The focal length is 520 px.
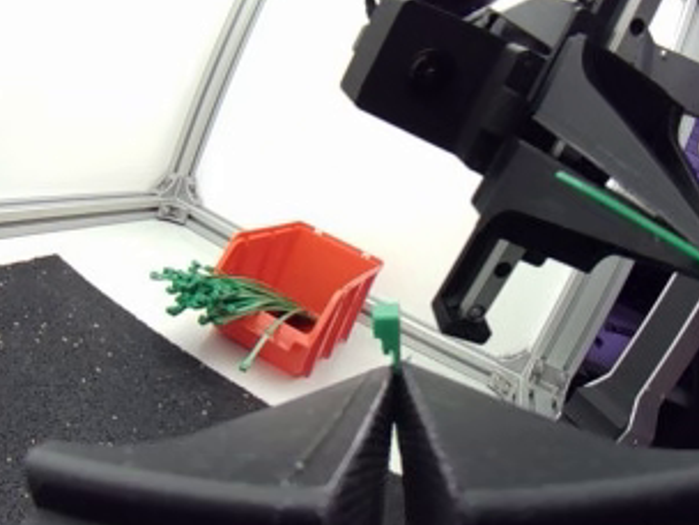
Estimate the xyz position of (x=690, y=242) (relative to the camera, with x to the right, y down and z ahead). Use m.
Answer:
(0.078, -0.004, 0.102)

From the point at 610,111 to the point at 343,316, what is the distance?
559 millimetres

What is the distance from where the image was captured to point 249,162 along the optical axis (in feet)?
3.006

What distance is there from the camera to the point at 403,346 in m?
0.803

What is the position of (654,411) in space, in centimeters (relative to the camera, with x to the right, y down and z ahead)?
(26.2, 13.4, 38.7)

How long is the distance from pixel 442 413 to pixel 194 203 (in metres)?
0.919

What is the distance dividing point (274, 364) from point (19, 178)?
0.438 metres

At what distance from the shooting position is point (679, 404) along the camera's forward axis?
48.67 inches

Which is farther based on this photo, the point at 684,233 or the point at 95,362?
the point at 95,362

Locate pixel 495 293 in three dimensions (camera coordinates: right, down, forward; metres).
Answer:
(0.055, 0.012, 0.192)

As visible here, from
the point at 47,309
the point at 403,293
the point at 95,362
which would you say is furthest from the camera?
the point at 403,293

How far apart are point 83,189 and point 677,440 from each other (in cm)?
154.0

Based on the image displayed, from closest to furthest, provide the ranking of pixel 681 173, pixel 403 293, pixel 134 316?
pixel 681 173 < pixel 134 316 < pixel 403 293

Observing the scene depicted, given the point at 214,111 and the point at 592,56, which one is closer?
the point at 592,56

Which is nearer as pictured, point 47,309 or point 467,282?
point 467,282

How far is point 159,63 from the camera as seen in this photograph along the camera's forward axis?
771 millimetres

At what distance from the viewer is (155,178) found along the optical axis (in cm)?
91.5

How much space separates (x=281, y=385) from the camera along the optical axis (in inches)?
22.63

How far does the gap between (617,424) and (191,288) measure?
418 millimetres

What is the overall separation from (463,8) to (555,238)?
12.2 cm

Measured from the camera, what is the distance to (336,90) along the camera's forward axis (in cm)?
84.6

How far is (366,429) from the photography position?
0.070 metres

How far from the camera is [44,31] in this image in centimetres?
53.5
